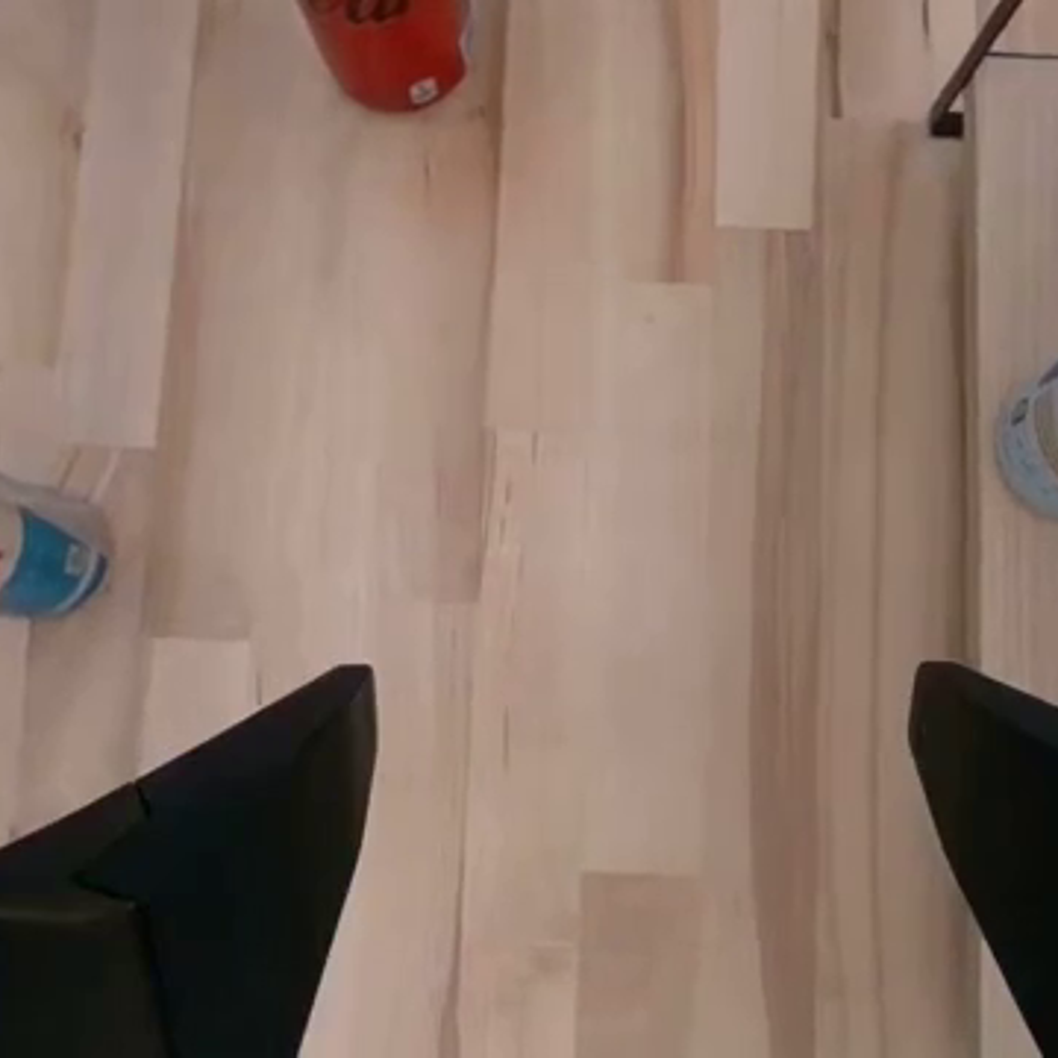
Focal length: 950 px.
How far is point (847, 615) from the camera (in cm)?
38.5
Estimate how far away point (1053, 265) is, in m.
0.354
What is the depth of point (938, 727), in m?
0.101
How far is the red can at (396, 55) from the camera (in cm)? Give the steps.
True size ~ 5.7 cm
Endpoints: (324, 55), (465, 55)
Apparent size = 465 - 324 = 141 px
Distance from the camera = focal length * true size / apparent size = 950 * 5.7 / 141 = 38.4 cm
